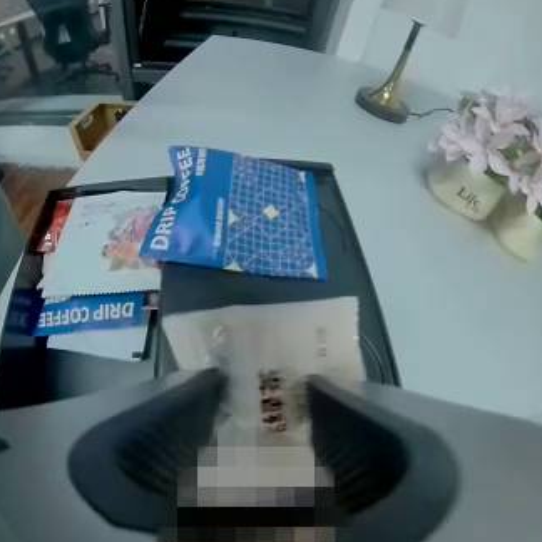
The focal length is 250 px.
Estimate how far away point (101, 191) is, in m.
0.20
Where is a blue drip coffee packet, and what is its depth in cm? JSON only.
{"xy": [235, 213], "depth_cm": 16.6}
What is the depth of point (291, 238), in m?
0.18
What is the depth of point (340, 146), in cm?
38.0
